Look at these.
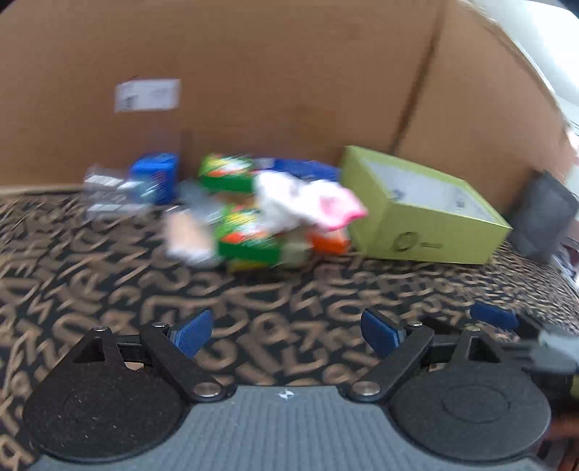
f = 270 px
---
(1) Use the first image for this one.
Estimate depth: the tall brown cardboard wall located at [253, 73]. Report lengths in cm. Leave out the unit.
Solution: 29.2
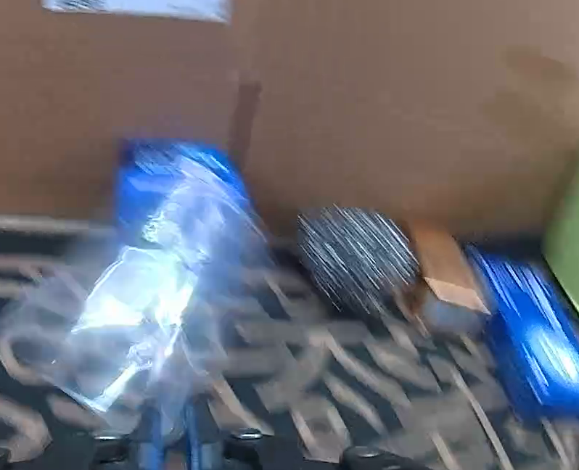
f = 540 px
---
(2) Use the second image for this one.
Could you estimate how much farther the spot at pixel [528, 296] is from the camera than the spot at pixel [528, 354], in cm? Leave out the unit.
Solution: 4.6
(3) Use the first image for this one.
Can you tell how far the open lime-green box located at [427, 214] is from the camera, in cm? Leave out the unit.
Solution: 28.8
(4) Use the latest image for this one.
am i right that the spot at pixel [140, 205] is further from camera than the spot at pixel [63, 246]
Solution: No
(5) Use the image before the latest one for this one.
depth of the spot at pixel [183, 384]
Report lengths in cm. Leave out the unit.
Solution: 6.0
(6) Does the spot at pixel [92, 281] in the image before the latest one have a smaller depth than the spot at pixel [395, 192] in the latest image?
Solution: Yes
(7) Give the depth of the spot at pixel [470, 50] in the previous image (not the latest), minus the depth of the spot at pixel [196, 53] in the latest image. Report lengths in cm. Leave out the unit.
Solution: 5.8
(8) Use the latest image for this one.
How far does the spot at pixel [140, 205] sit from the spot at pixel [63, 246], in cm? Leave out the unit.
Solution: 6.5
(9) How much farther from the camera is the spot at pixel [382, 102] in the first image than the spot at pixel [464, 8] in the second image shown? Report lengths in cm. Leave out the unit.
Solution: 10.3
